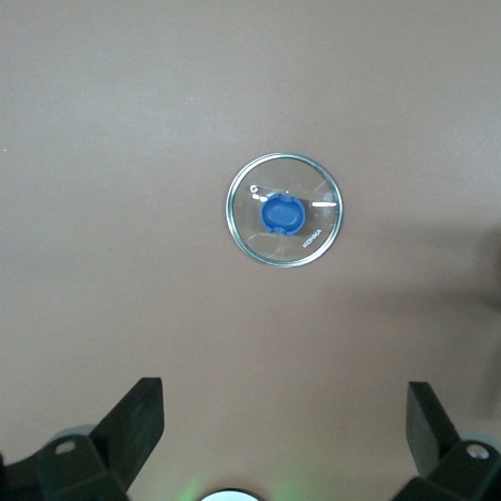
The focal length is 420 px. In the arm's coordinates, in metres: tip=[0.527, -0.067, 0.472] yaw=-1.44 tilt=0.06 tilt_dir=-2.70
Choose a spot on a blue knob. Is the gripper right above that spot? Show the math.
Blue knob: at (283, 212)
Where the gripper would land: (299, 245)
Error right in the picture ≈ -0.021 m
Error up in the picture ≈ 0.055 m
Picture right, in the arm's axes = (cos(yaw), sin(yaw)) = (cos(-1.44), sin(-1.44)) = (0.130, -0.991)
Picture up, in the arm's axes = (-sin(yaw), cos(yaw)) = (0.991, 0.130)
Move = error right × picture right + error up × picture up = -0.021 × (0.130, -0.991) + 0.055 × (0.991, 0.130) = (0.052, 0.028) m
Goal = tip + move = (0.527, -0.067) + (0.052, 0.028) = (0.579, -0.039) m
Length of the move = √(0.052² + 0.028²) = 0.059 m
Lined up (within 0.02 m)? 0.059 ≥ 0.02, so no
